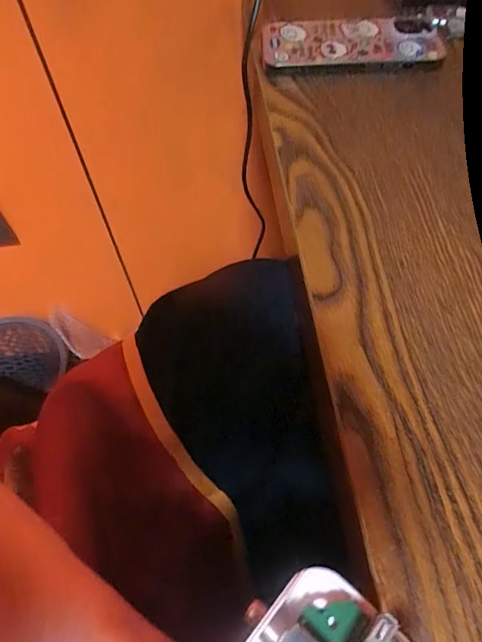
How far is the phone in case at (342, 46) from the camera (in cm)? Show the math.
Edge pixels: (261, 47), (443, 40)
Actual span: about 14.1 cm
Span in the image = sqrt((443 - 261)^2 + (47 - 40)^2) = 182 px
Focal length: about 440 px
Distance from the camera = focal length * actual span / span in the image = 440 * 14.1 / 182 = 34.1 cm
